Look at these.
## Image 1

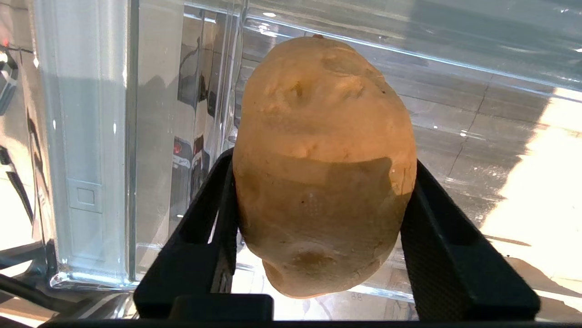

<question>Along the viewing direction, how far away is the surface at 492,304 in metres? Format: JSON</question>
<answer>{"answer_m": 0.06}</answer>
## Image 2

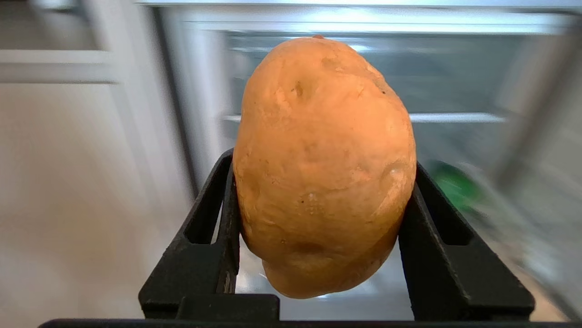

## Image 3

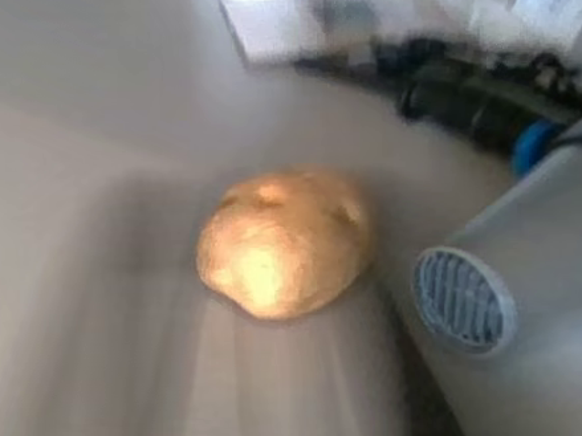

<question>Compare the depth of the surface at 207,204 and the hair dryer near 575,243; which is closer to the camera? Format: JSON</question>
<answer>{"answer": "hair dryer near 575,243"}</answer>
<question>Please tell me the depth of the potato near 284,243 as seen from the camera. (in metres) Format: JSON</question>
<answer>{"answer_m": 0.35}</answer>
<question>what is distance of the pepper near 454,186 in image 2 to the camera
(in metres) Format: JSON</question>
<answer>{"answer_m": 0.51}</answer>
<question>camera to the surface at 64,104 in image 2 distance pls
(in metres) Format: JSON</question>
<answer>{"answer_m": 0.43}</answer>
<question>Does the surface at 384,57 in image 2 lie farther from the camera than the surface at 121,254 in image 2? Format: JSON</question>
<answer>{"answer": false}</answer>
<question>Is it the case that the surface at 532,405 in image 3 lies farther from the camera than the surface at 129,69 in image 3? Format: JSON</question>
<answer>{"answer": false}</answer>
